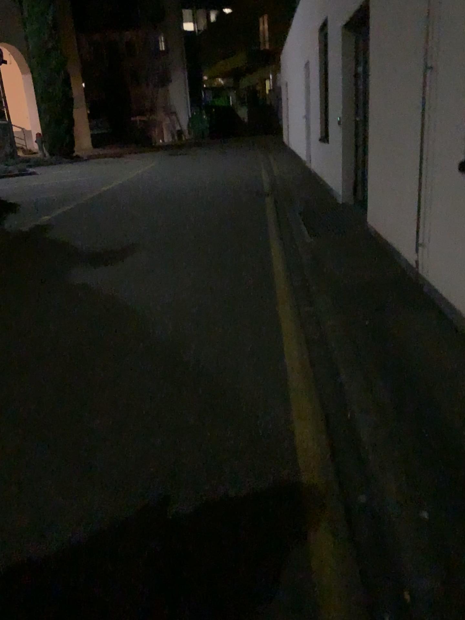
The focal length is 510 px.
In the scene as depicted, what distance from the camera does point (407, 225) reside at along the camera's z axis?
3.82m

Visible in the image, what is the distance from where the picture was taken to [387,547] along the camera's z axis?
164cm

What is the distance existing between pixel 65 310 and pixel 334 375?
2.16 m

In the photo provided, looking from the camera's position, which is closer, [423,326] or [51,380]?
[51,380]

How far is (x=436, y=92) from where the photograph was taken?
3.05 meters

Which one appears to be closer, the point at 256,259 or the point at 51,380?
the point at 51,380

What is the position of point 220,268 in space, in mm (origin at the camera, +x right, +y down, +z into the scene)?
(-100, -312, 4656)

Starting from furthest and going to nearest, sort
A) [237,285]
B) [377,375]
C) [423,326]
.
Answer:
[237,285]
[423,326]
[377,375]

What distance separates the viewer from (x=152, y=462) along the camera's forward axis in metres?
2.12

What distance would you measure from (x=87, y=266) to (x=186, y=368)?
93.8 inches

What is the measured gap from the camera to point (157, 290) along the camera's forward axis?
4195 mm

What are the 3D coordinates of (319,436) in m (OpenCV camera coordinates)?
(0.39, 0.58, 2.24)

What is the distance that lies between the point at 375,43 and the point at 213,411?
3.41 metres

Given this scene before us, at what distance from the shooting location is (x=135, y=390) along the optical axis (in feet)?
8.88

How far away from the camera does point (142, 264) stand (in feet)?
16.1

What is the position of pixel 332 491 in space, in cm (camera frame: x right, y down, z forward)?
(38, 71, 193)

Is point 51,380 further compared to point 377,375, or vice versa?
point 51,380

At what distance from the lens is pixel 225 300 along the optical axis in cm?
392

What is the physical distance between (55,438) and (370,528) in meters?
1.41

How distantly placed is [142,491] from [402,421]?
44.8 inches

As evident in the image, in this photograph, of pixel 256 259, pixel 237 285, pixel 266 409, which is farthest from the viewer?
pixel 256 259

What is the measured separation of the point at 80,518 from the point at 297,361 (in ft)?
4.89

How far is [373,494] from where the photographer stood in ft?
6.05
